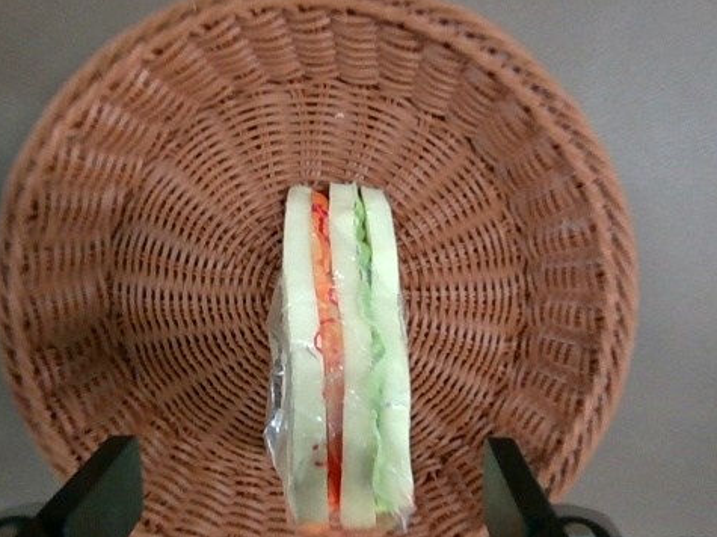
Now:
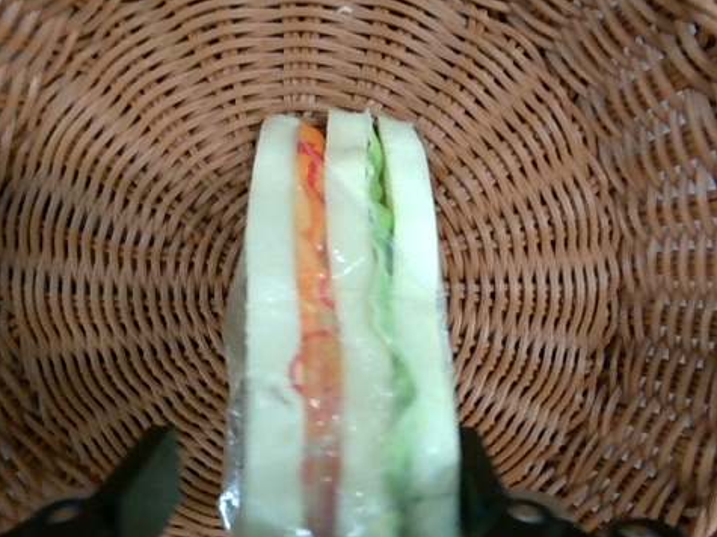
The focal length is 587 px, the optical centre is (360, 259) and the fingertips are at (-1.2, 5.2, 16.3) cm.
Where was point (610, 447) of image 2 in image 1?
[520, 400]
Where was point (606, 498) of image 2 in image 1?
[516, 433]
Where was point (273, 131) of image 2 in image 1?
[296, 197]
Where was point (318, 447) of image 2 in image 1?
[332, 379]
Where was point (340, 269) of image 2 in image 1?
[340, 282]
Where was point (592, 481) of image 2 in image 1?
[509, 423]
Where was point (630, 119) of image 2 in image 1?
[523, 184]
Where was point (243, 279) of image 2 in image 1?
[284, 290]
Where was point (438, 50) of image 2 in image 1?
[400, 141]
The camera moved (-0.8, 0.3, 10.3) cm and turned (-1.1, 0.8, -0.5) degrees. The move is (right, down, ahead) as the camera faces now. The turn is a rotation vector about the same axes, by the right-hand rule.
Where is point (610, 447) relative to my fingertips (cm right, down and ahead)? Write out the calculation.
Same point in image 1: (520, 400)
Lens distortion: small
Corrected for the turn = (520, 400) rotated by (1.1, -0.8, 0.5) degrees = (509, 389)
Disparity in x = 509 - 610 = -101 px
Pixels from centre = 509 - 360 = 149 px
Depth = (focal length · move right - pixels from centre · move ahead) / disparity = (587 · (-0.8) - 149 · 10.3) / (-101) = (-469.6 - 1534.7) / (-101) = -2004.3 / (-101) = 19.8 cm
Right of the camera = (x - centre x) · depth / focal length = (610 - 360) · 19.8 / 587 = 8.4 cm
Down from the camera = (y - centre y) · depth / focal length = (447 - 259) · 19.8 / 587 = 6.3 cm
Offset = (right, down, depth) - fingertips = (8.4, 6.3, 19.8) - (-1.2, 5.2, 16.3) = (9.6, 1.1, 3.5) cm
Is that point where the fingertips would close? no
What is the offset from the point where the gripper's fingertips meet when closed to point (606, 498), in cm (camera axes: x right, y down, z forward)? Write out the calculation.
Same point in image 1: (516, 433)
Lens distortion: small
Corrected for the turn = (516, 433) rotated by (1.1, -0.8, 0.5) degrees = (505, 422)
Disparity in x = 505 - 606 = -101 px
Pixels from centre = 505 - 360 = 145 px
Depth = (focal length · move right - pixels from centre · move ahead) / disparity = (587 · (-0.8) - 145 · 10.3) / (-101) = (-469.6 - 1493.5) / (-101) = -1963.1 / (-101) = 19.4 cm
Right of the camera = (x - centre x) · depth / focal length = (606 - 360) · 19.4 / 587 = 8.1 cm
Down from the camera = (y - centre y) · depth / focal length = (498 - 259) · 19.4 / 587 = 7.9 cm
Offset = (right, down, depth) - fingertips = (8.1, 7.9, 19.4) - (-1.2, 5.2, 16.3) = (9.3, 2.7, 3.1) cm
Is that point where the fingertips would close? no
